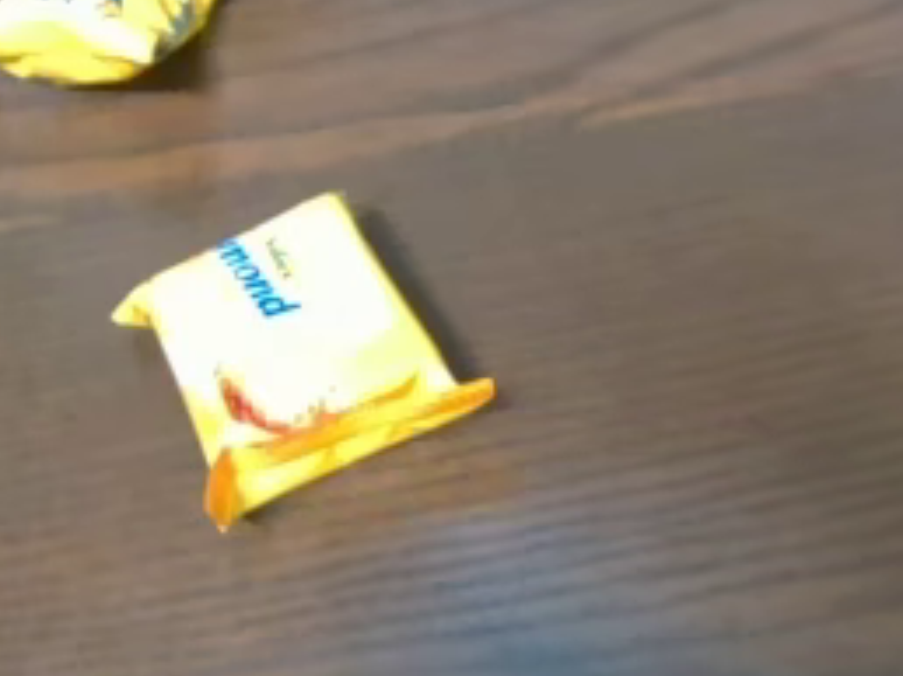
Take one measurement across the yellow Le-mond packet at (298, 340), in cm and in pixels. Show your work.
Physical size ≈ 5.7 cm
Edge pixels: (246, 231), (357, 462)
Apparent size = √((357 − 246)² + (462 − 231)²) = 256 px
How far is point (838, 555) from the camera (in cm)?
22.1
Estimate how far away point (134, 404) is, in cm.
25.8
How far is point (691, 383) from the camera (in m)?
0.25
